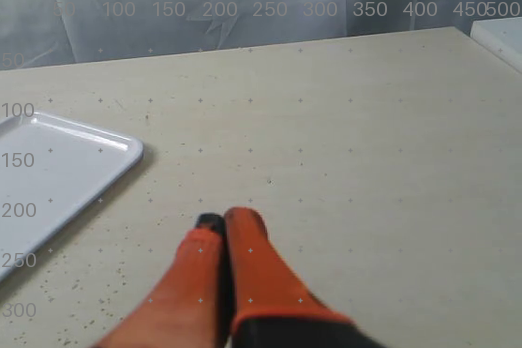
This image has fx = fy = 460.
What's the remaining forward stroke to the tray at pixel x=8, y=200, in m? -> It's 0.257 m.
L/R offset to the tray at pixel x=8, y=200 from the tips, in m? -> That's 0.183 m to the left.
